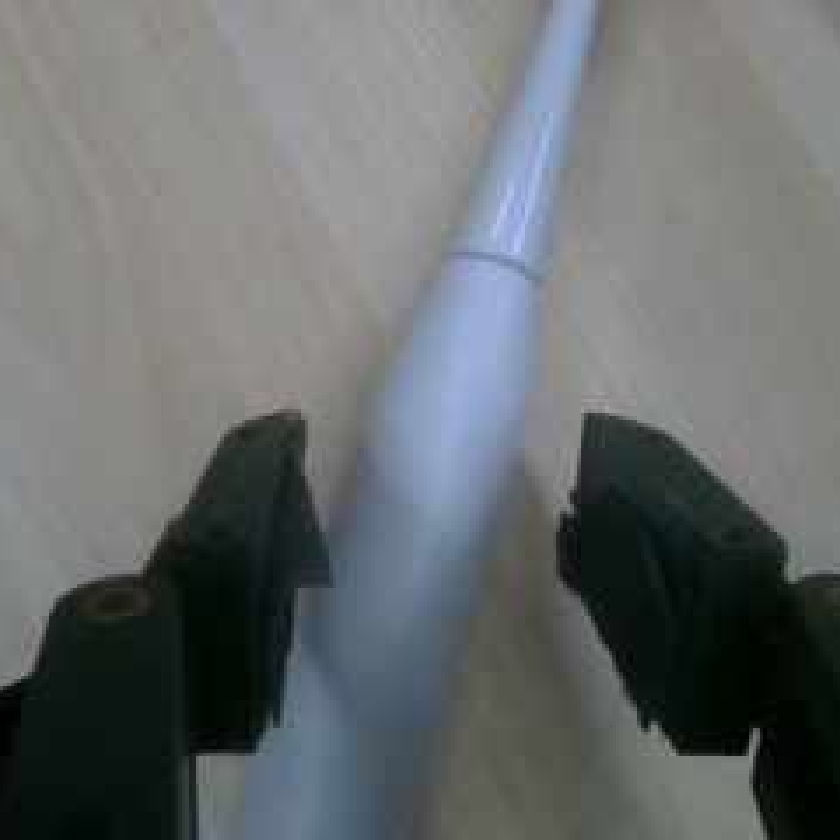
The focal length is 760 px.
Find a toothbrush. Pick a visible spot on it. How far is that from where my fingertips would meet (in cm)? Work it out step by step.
Where the fingertips would meet: at (429, 464), depth ≈ 11.2 cm
Toothbrush: at (337, 771), depth ≈ 8.3 cm
Forward = object depth - fingertip depth = 8.3 - 11.2 = -2.9 cm
Right of the fingertips ≈ -1.2 cm
Down from the fingertips ≈ 3.2 cm
Distance = √(forward² + right² + down²) = √((-2.9)² + (-1.2)² + 3.2²) = 4.5 cm
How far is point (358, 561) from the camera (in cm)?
8.5
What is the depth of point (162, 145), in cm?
13.7
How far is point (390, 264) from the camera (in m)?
0.132
